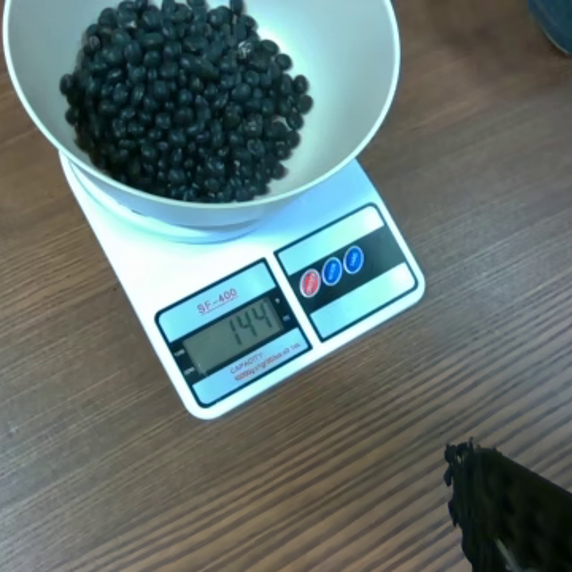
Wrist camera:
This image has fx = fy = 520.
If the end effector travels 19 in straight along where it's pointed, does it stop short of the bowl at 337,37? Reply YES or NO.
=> NO
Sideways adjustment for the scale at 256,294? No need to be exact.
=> right 2 cm
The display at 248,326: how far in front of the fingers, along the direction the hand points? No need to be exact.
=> about 17 cm
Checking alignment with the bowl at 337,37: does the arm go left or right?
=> right
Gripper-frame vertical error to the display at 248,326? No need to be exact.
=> down 7 cm
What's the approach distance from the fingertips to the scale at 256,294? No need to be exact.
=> about 18 cm
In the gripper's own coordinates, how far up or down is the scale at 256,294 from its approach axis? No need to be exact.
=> down 5 cm
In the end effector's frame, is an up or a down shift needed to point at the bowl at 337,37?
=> up
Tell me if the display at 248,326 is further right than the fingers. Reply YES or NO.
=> YES
